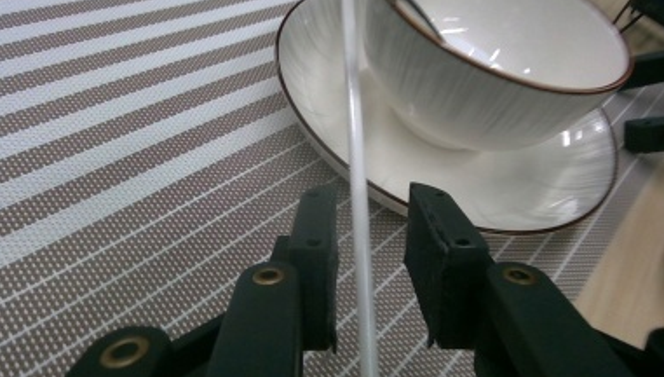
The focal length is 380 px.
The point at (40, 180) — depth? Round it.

15 centimeters

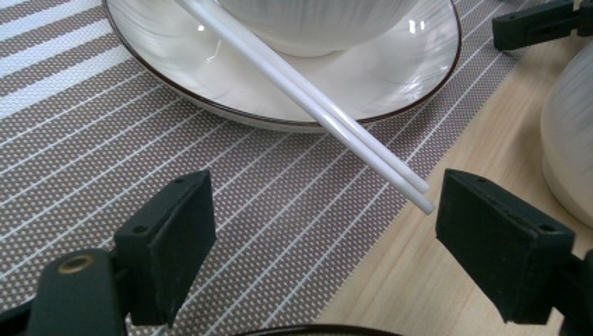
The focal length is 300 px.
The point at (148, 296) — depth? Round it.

6 centimeters

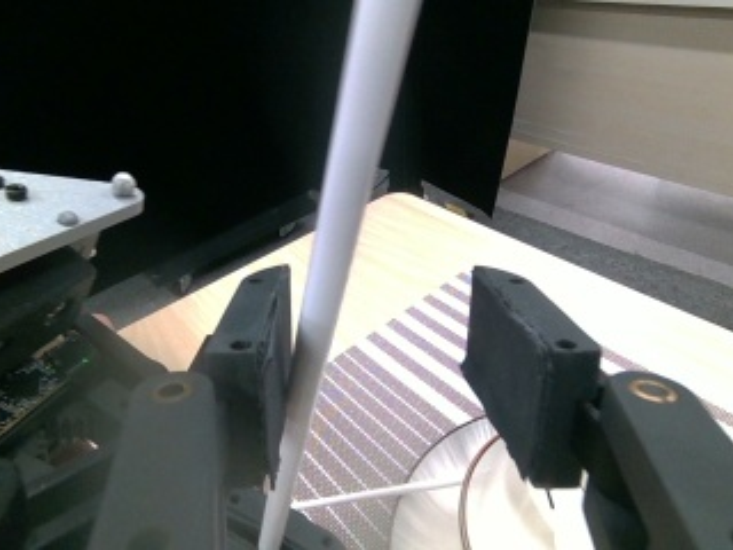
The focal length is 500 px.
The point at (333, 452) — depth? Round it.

33 centimeters

